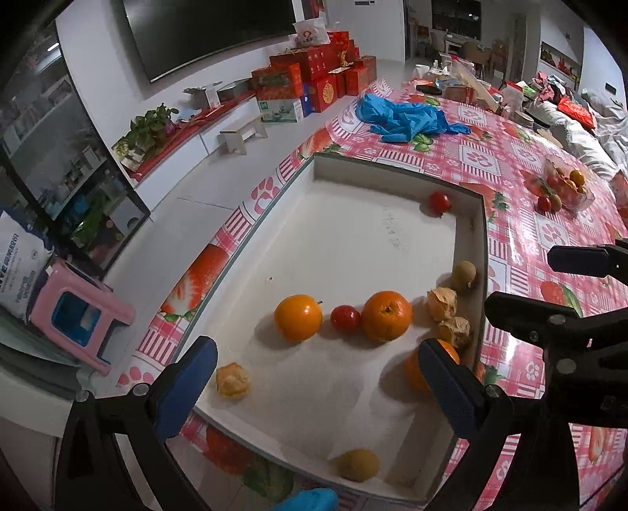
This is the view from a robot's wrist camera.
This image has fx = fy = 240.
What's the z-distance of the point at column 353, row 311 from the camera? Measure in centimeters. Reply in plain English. The camera sees the point at column 353, row 311 at a depth of 17.8 centimeters.
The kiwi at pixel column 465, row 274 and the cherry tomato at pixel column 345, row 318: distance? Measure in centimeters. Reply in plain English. The kiwi at pixel column 465, row 274 and the cherry tomato at pixel column 345, row 318 sit about 10.9 centimeters from each other.
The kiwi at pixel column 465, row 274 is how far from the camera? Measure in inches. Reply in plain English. The kiwi at pixel column 465, row 274 appears at a camera distance of 7.0 inches.
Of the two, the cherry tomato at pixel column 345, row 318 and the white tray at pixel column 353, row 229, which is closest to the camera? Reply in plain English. Comparing the cherry tomato at pixel column 345, row 318 and the white tray at pixel column 353, row 229, the smaller distance from the camera belongs to the cherry tomato.
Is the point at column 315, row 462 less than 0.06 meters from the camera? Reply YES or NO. NO
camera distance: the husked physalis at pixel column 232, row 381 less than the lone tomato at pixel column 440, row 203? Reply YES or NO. YES
